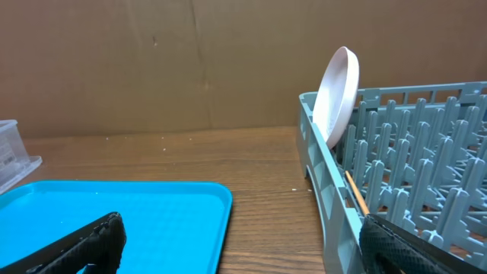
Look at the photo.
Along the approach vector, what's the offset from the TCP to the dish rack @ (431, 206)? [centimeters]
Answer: Around 17.9 cm
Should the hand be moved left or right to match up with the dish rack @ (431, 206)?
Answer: Right
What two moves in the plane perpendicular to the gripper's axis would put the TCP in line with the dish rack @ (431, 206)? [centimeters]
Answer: Right by 24.4 cm and down by 14.2 cm
